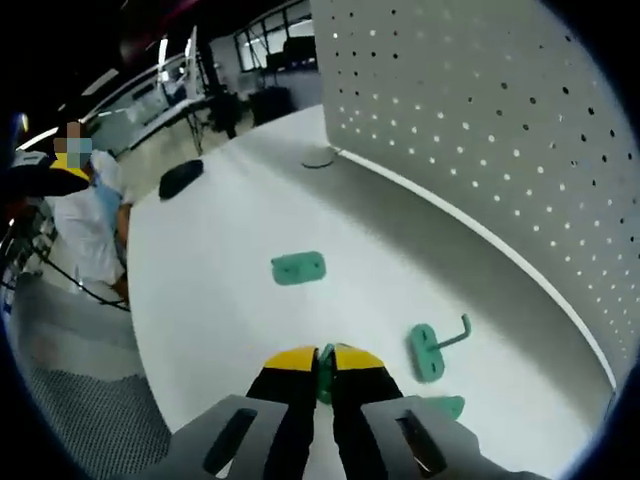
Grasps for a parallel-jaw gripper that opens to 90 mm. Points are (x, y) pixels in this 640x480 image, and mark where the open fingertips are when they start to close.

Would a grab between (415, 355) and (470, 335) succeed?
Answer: Yes

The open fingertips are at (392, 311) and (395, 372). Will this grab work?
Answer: No

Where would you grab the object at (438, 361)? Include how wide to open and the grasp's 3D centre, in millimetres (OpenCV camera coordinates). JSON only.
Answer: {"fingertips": [[409, 351], [473, 338]], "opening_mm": 53, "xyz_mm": [84, 69, 120]}

